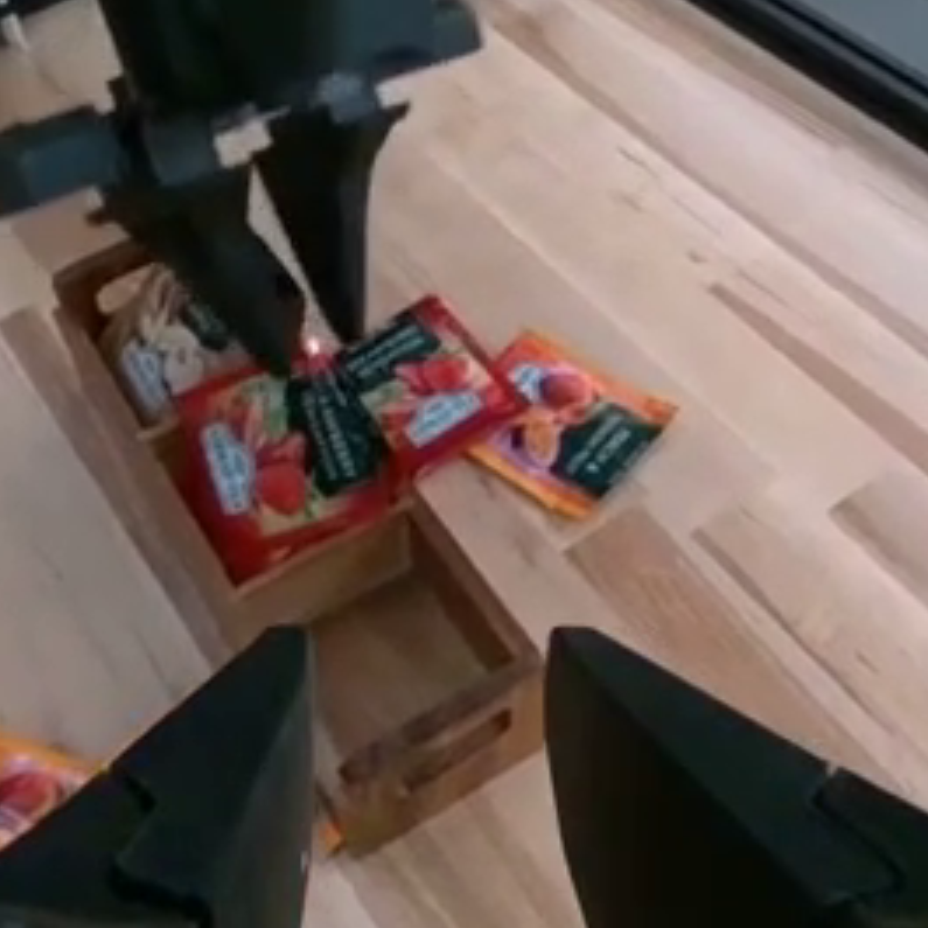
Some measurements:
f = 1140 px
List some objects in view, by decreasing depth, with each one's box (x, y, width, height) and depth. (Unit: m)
red snack packet: [336, 294, 189, 182]; 0.468 m
orange snack packet: [473, 333, 203, 185]; 0.453 m
red snack packet: [179, 364, 213, 217]; 0.408 m
wooden box: [56, 245, 487, 606]; 0.396 m

